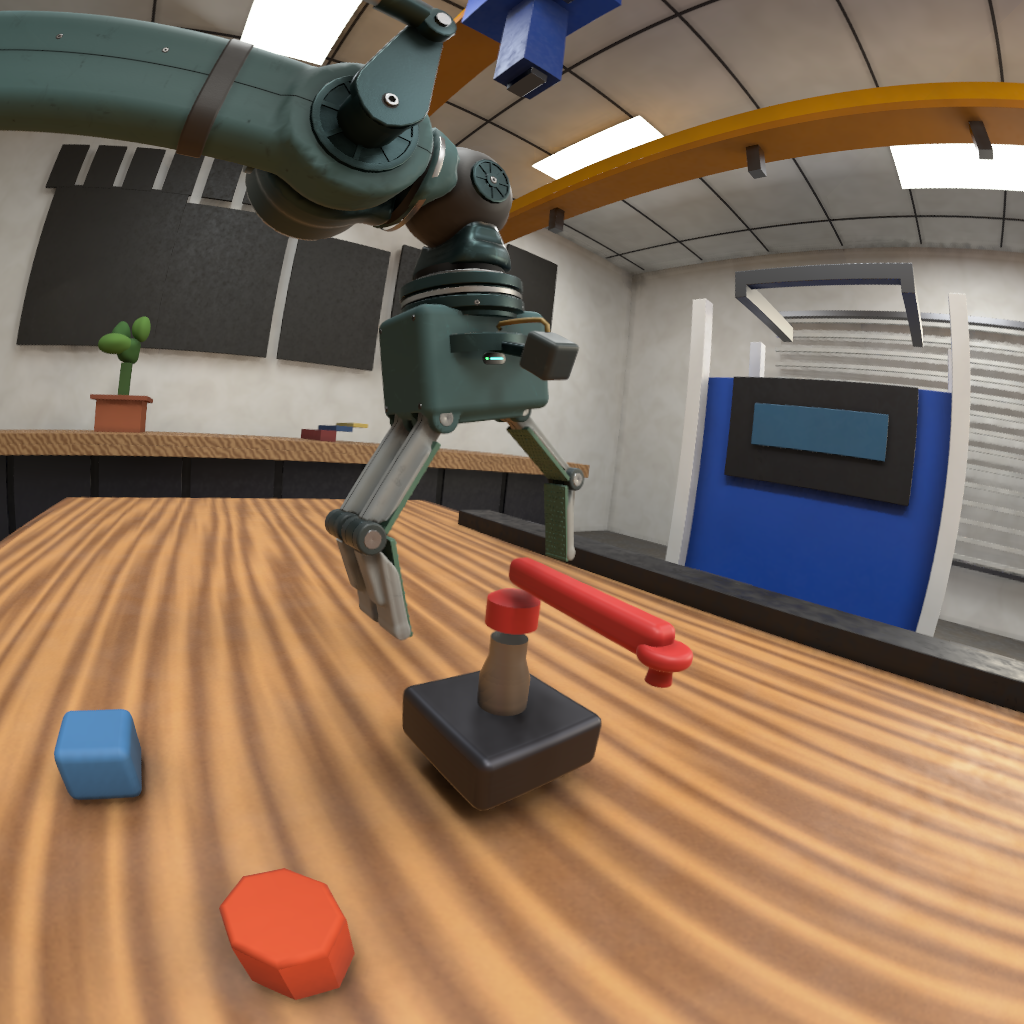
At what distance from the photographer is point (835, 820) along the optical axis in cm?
24.8

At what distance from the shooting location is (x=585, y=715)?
309mm

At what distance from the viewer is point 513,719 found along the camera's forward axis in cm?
29.7

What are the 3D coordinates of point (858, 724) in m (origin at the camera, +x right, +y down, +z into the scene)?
(0.392, 0.240, 0.386)

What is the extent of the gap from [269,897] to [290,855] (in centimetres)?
7.9

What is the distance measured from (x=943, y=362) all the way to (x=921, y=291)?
836 mm

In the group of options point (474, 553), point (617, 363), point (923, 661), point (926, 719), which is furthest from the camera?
point (617, 363)

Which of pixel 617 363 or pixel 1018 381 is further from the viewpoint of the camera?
pixel 617 363

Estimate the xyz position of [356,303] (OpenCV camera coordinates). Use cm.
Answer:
(-147.7, -198.1, 396.1)

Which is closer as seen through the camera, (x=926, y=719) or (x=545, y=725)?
(x=545, y=725)

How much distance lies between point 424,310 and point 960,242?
19.682 feet

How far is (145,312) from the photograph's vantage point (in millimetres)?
2772

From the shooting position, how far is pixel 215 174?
278.1 cm

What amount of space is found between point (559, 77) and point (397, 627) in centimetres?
212.2

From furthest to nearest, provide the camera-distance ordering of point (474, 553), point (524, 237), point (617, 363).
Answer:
point (617, 363) > point (524, 237) > point (474, 553)

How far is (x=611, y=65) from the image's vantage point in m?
2.208

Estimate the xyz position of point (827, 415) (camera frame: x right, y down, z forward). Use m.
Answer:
(0.835, -0.256, 1.022)

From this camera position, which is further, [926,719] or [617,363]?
[617,363]

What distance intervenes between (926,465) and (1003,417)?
423.6 cm

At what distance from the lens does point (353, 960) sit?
0.144 m

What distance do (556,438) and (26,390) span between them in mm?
5918

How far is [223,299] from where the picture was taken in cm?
318.5

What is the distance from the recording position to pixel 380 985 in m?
0.133
